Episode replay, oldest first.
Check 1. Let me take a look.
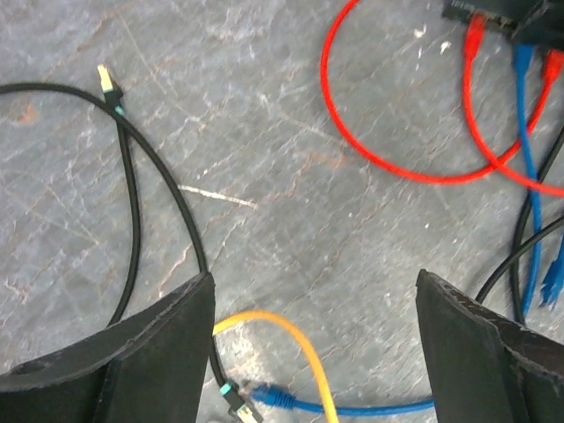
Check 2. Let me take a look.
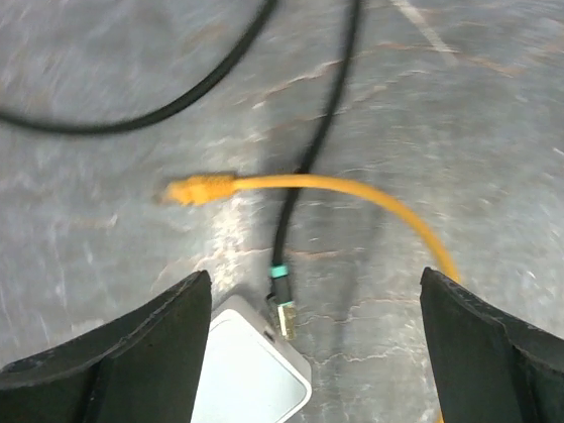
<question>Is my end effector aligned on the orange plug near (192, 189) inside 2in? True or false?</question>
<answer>False.</answer>
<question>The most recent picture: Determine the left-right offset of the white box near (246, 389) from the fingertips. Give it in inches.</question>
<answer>left by 1.6</answer>
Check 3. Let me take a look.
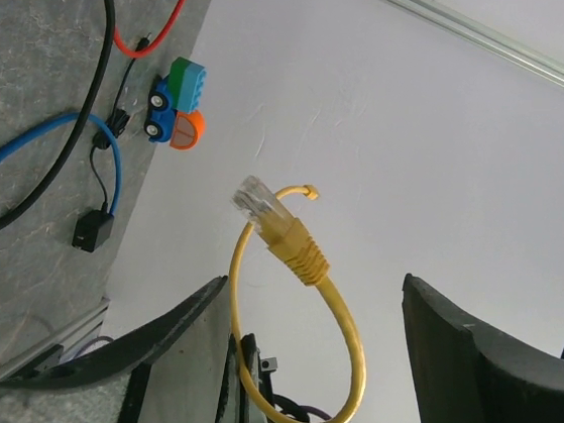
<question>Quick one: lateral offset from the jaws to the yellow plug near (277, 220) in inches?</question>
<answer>left by 0.5</answer>
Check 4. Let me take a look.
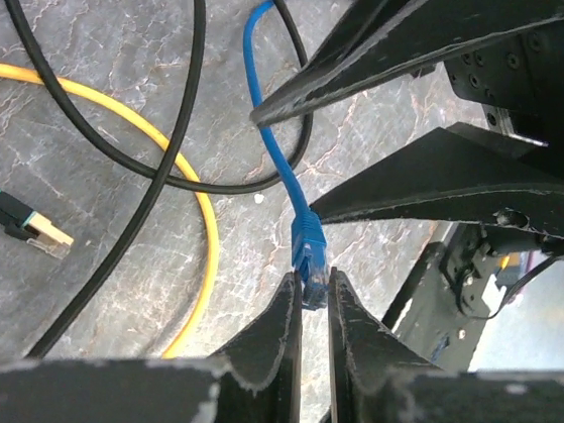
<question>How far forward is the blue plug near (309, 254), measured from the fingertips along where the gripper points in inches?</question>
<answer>0.3</answer>
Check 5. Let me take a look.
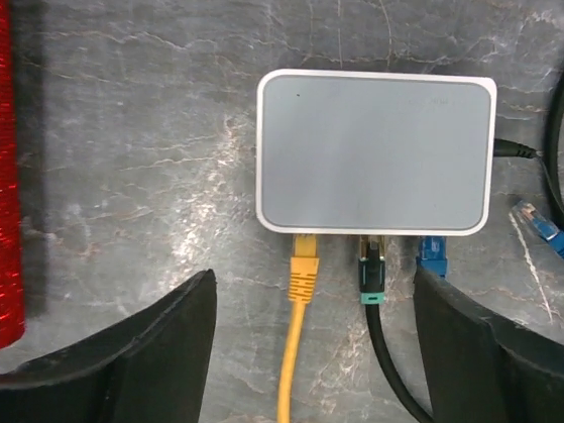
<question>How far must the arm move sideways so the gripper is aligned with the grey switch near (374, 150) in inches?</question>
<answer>right by 1.0</answer>
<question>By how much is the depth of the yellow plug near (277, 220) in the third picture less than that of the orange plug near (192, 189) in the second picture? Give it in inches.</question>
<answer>3.3</answer>
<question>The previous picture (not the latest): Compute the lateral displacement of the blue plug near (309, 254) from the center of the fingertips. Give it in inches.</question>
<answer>left by 0.1</answer>
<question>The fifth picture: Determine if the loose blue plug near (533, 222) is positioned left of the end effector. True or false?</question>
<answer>False.</answer>
